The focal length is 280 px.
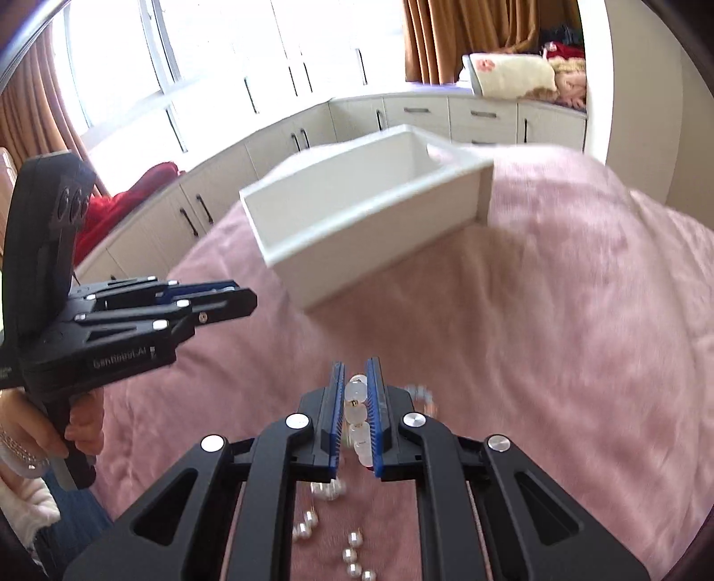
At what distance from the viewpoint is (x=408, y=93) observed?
1107mm

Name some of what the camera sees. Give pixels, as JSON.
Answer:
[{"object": "white bead bracelet", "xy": [357, 411]}]

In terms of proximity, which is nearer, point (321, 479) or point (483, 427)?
point (321, 479)

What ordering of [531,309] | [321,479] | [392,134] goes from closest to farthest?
[321,479] → [531,309] → [392,134]

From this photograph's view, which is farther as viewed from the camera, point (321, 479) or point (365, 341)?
point (365, 341)

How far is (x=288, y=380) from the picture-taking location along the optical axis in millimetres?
255

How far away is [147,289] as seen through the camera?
14.2cm

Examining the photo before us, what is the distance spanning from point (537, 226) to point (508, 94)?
3.619 ft

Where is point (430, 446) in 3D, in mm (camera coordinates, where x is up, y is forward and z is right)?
(-40, 65, 20)

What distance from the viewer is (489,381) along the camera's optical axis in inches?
8.21

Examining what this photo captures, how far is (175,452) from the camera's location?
0.214 m

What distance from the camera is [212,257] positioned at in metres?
0.421

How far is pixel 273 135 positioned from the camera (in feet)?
3.520

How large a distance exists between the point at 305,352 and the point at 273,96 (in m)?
2.232

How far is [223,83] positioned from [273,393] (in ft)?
6.329

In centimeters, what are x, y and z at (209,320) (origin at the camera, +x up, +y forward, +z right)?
(-1.3, 13.5, -8.0)

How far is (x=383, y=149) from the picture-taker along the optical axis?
38.2 centimetres

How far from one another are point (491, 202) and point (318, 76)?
2.228 metres
